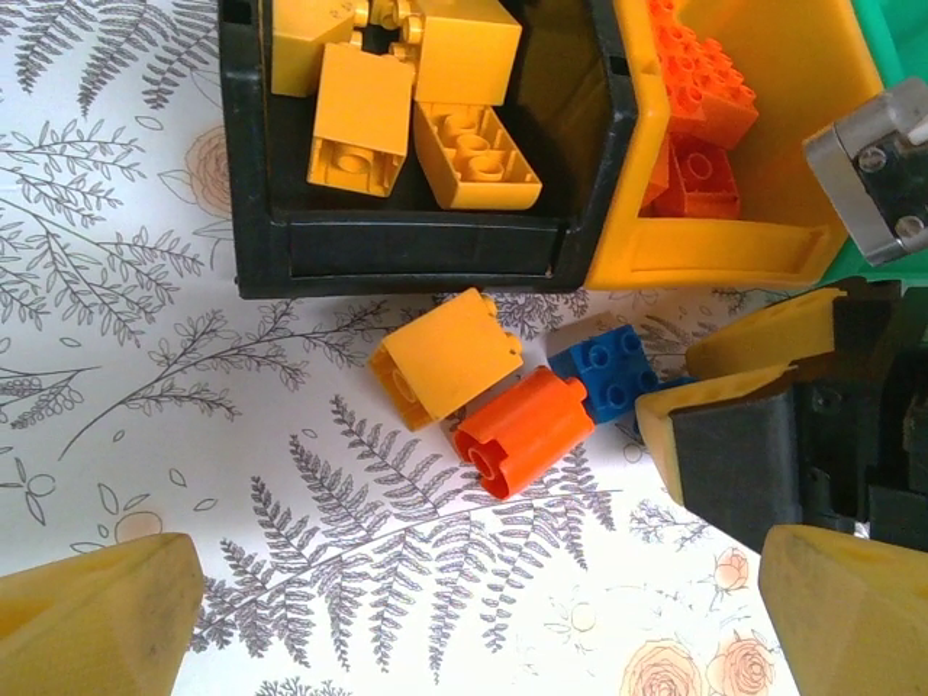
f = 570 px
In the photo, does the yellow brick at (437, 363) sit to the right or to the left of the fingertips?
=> left
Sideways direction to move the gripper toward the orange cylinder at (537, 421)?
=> right
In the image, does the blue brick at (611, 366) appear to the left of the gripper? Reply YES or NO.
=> NO
